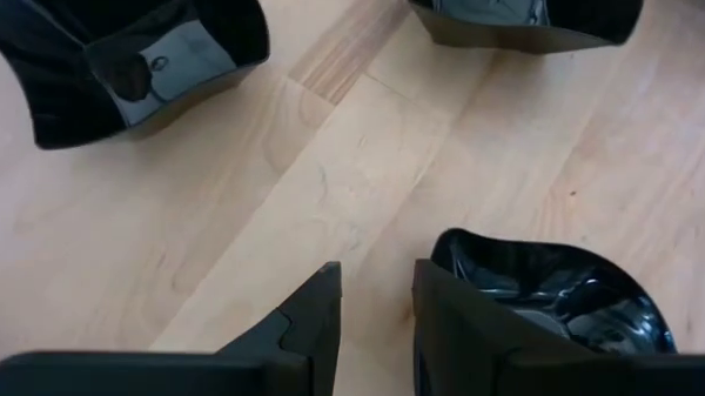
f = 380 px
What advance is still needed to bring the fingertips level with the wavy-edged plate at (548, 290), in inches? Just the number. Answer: 0.6
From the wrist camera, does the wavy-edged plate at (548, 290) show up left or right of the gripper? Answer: right
